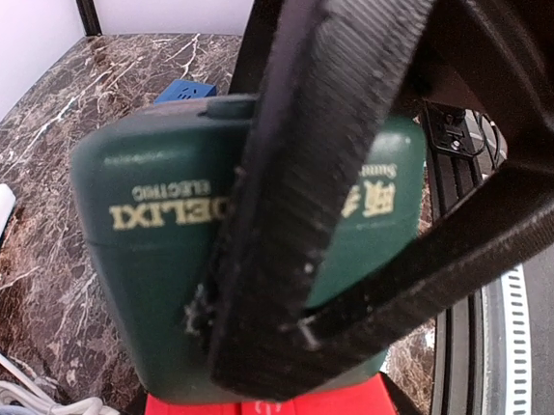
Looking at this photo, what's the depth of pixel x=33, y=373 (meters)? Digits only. 0.234
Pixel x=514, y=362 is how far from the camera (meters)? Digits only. 0.257
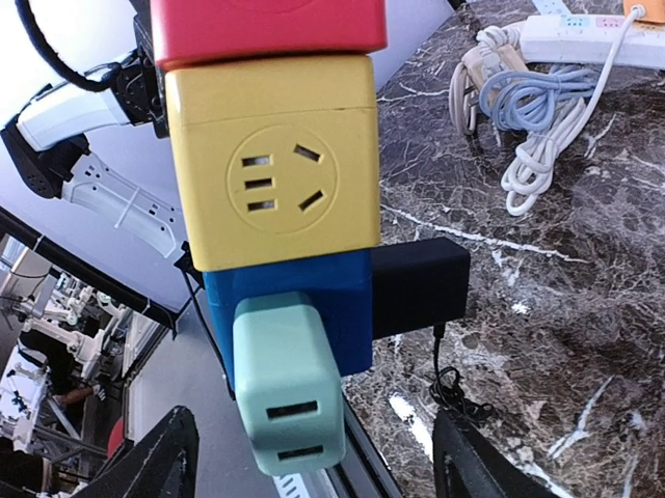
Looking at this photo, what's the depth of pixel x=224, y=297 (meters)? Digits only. 0.112
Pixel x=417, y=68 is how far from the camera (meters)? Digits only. 0.609
